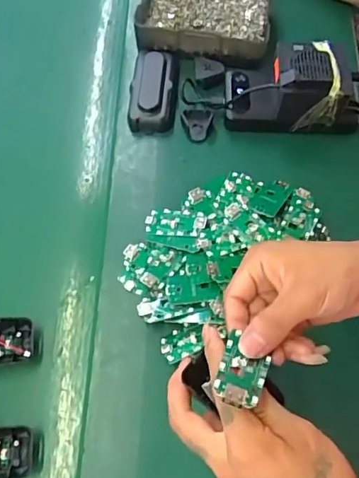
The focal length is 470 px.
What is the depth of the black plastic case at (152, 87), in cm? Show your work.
Opposite edges: (157, 51), (149, 134)
Real span ≈ 9.7 cm
Span in the image = √((157 - 149)² + (134 - 51)²) = 83 px
Distance = focal length · real span / span in the image = 470 · 9.7 / 83 = 54.9 cm
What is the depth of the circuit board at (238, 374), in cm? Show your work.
Opposite edges: (241, 331), (221, 400)
Real span ≈ 4.7 cm
Span in the image = √((241 - 221)² + (400 - 331)²) = 72 px
Distance = focal length · real span / span in the image = 470 · 4.7 / 72 = 30.7 cm
